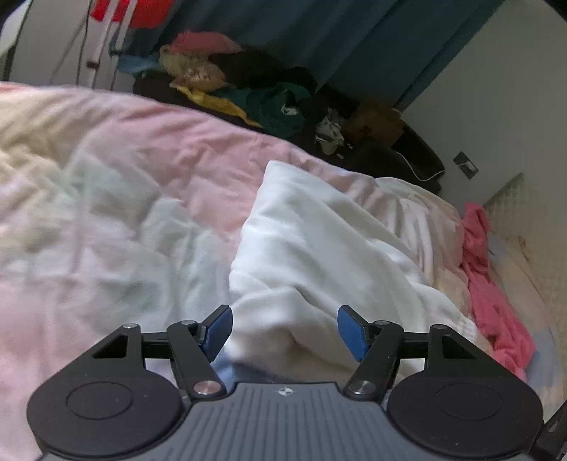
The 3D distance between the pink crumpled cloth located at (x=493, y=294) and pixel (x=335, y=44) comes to one hundred forty-eight centimetres.
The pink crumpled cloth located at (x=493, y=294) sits sixty-six centimetres from the camera.
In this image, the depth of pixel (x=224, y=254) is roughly thirty centimetres.
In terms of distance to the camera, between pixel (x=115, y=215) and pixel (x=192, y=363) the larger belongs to pixel (x=115, y=215).
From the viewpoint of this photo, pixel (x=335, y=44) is one hundred twenty-one centimetres away.
